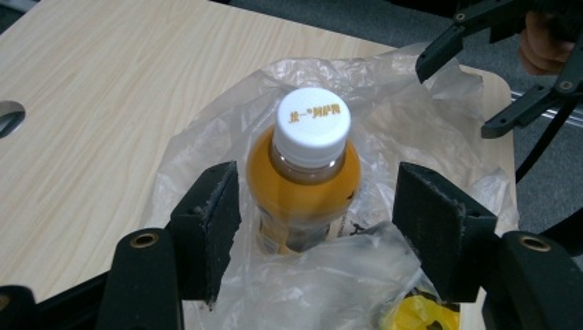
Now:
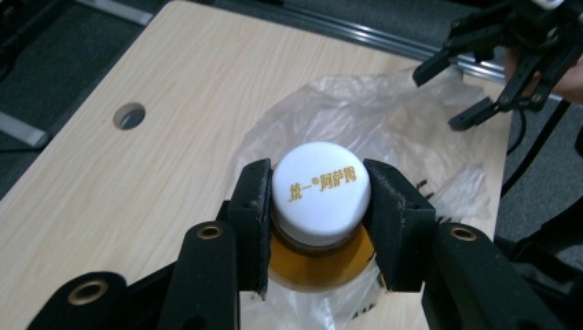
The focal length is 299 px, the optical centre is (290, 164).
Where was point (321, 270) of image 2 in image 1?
moved
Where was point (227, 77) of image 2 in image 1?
[152, 66]
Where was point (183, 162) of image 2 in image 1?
[81, 185]
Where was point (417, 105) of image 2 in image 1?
[404, 98]
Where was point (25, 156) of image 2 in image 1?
out of view
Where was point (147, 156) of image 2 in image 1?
[23, 178]
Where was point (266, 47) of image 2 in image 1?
[206, 29]
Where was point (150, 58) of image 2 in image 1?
[41, 41]
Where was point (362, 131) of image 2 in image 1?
hidden
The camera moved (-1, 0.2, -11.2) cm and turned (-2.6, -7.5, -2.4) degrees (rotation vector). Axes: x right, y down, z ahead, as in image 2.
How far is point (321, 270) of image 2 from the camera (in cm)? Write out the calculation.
Same point in image 1: it moved, so can't triangulate
Estimated depth ≈ 9.8 cm
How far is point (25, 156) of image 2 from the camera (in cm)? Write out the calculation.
Same point in image 1: out of view, so can't triangulate
Estimated depth ≈ 120.2 cm
